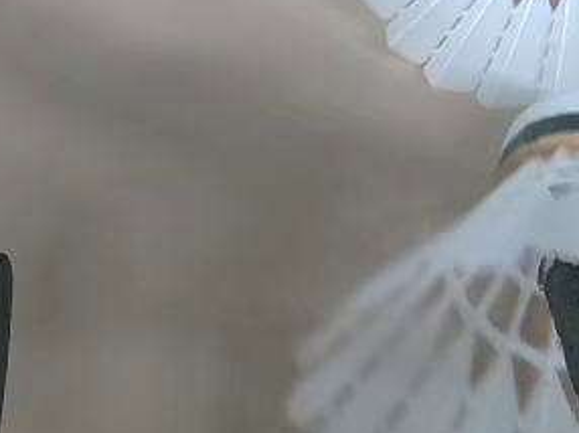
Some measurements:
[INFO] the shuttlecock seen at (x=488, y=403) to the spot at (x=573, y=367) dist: 2.3 centimetres.
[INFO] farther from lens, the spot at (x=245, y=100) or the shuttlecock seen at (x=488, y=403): The spot at (x=245, y=100).
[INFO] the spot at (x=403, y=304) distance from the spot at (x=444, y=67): 6.1 centimetres.
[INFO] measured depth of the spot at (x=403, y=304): 13.4 centimetres.
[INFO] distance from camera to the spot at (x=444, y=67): 17.2 centimetres.
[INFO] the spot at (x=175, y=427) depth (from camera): 12.0 centimetres.
